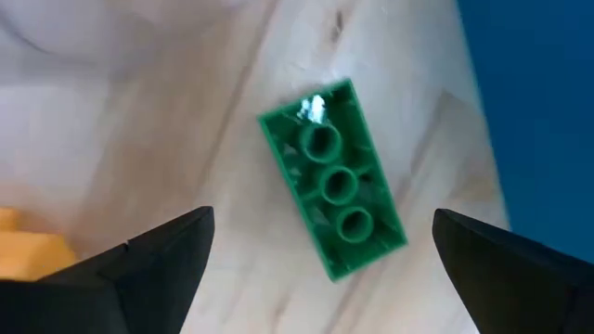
My hand camera: how far up or down to the green brick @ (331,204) from my aim in metres? Digits only. Positive means down. -0.006
